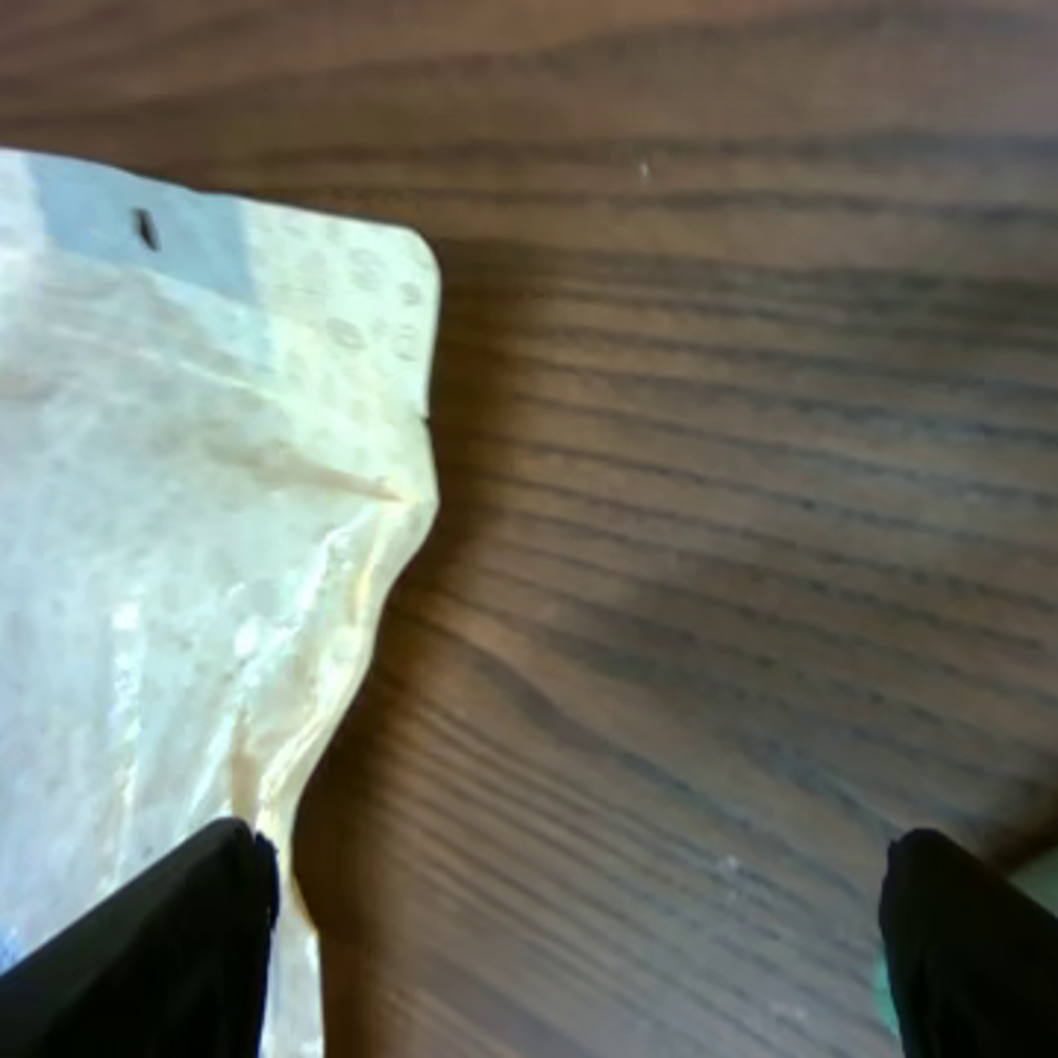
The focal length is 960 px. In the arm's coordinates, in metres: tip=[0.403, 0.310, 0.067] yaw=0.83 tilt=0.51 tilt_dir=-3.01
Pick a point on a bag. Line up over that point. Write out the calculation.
Bag: pixel (160, 498)
Spot straight below the gripper: (771, 686)
Error right in the picture ~ -0.108 m
Error up in the picture ~ 0.030 m
Picture right, in the arm's axes = (cos(yaw), sin(yaw)) = (cos(0.83), sin(0.83)) = (0.675, 0.738)
Picture up, in the arm's axes = (-sin(yaw), cos(yaw)) = (-0.738, 0.675)
Move = error right * picture right + error up * picture up = -0.108 * (0.675, 0.738) + 0.030 * (-0.738, 0.675) = (-0.095, -0.059) m
Goal = tip + move = (0.403, 0.310) + (-0.095, -0.059) = (0.308, 0.251) m
Distance to move = sqrt((-0.095)**2 + (-0.059)**2) = 0.112 m
Lined up before moving (within 0.02 m)? 0.112 >= 0.02, so no
